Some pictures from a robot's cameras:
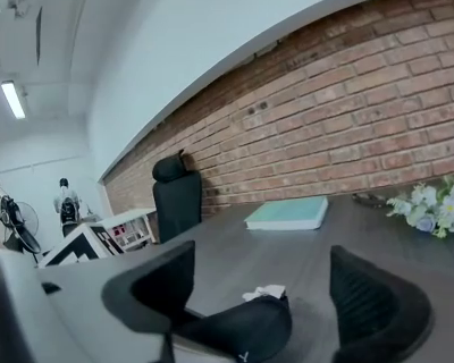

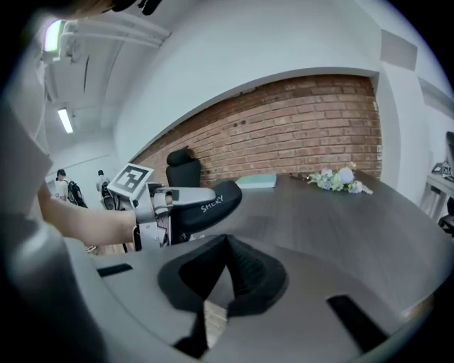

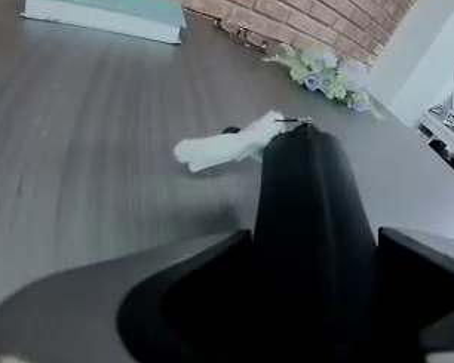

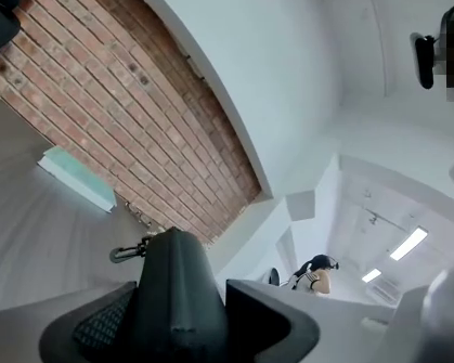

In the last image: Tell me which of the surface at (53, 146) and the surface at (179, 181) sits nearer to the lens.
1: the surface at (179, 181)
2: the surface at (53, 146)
2: the surface at (53, 146)
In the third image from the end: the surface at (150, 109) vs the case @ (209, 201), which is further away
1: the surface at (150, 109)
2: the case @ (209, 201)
1: the surface at (150, 109)
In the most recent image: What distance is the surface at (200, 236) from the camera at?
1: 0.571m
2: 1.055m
2: 1.055m
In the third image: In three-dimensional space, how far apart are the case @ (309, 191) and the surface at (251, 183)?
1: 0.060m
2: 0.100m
2: 0.100m
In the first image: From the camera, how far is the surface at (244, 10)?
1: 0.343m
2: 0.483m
2: 0.483m
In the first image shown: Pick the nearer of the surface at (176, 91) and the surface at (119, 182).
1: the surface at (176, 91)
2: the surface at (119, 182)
1: the surface at (176, 91)
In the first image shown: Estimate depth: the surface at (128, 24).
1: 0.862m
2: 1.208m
2: 1.208m
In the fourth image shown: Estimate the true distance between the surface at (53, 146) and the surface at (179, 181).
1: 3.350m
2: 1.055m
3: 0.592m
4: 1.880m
3: 0.592m
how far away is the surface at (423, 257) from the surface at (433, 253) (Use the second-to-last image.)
0.005m
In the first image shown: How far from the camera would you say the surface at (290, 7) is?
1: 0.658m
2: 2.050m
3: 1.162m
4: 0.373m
4: 0.373m
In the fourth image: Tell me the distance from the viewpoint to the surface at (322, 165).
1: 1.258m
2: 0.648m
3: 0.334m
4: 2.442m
1: 1.258m
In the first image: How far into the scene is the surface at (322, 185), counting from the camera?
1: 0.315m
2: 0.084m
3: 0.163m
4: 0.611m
4: 0.611m
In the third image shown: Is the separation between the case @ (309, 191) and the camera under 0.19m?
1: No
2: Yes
2: Yes
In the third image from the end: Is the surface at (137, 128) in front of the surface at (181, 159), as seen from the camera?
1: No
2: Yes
1: No
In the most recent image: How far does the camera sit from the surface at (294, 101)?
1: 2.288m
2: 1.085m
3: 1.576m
2: 1.085m
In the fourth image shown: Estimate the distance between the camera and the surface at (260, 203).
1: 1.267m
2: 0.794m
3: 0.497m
1: 1.267m
